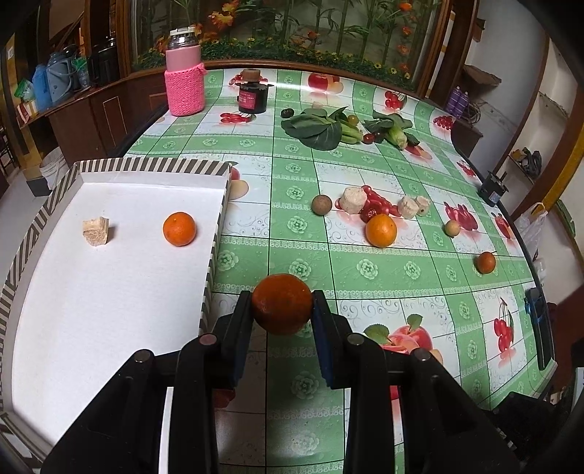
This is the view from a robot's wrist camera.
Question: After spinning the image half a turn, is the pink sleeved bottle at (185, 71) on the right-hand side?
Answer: yes

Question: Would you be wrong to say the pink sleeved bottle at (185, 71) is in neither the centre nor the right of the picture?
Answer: no

